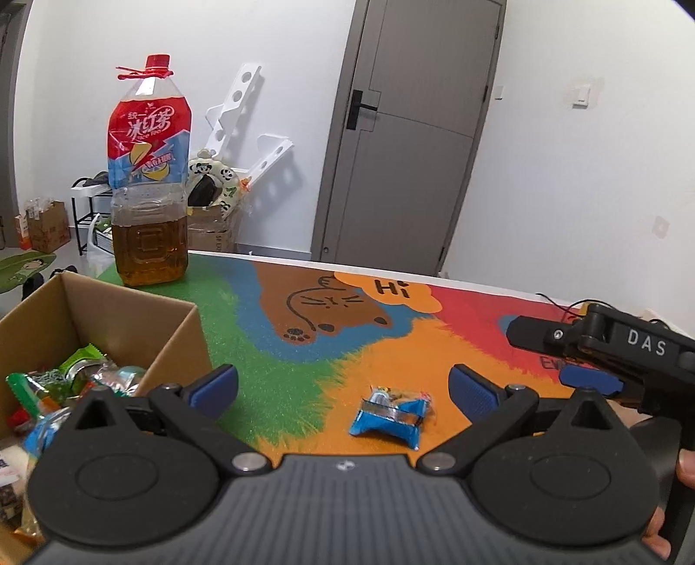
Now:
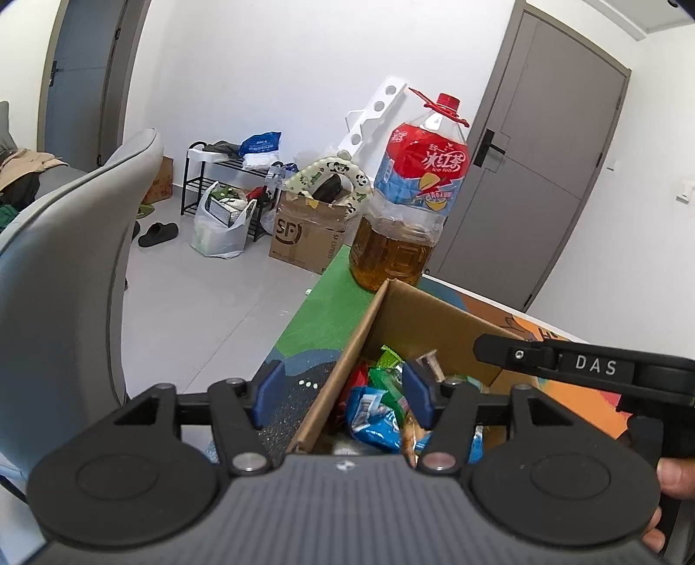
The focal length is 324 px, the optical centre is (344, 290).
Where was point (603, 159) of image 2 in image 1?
[490, 92]
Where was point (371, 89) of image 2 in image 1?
[228, 81]
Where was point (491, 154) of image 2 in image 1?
[364, 114]
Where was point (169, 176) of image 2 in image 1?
[64, 220]
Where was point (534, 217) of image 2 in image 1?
[425, 166]
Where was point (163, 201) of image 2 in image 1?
[64, 246]
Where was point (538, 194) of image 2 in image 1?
[424, 142]
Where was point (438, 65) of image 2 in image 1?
[292, 39]
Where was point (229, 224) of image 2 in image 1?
hidden
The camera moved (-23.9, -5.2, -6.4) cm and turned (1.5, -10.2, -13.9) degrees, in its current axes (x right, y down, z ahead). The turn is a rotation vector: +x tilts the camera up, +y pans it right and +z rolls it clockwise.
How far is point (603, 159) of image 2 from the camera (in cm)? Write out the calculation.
In image 1: (490, 92)
Lens distortion: too large to triangulate
Estimated depth: about 137.7 cm
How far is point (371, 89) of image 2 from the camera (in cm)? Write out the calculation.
In image 1: (228, 81)
Lens distortion: too large to triangulate
Estimated depth: about 157.6 cm
